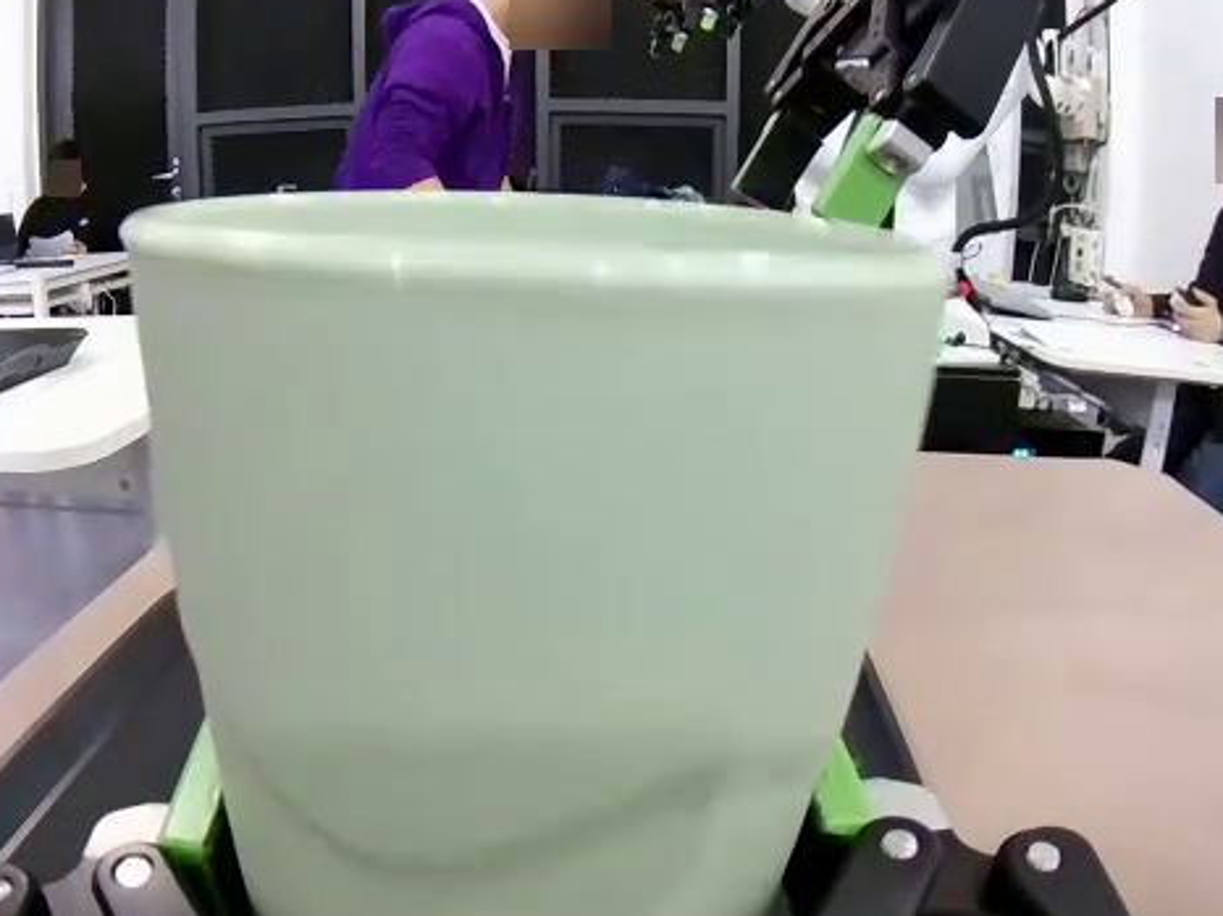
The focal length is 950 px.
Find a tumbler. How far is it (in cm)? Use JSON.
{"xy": [531, 583], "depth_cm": 7.0}
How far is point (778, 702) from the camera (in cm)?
8.1
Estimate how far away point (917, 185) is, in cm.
149.5
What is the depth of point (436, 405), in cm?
6.4
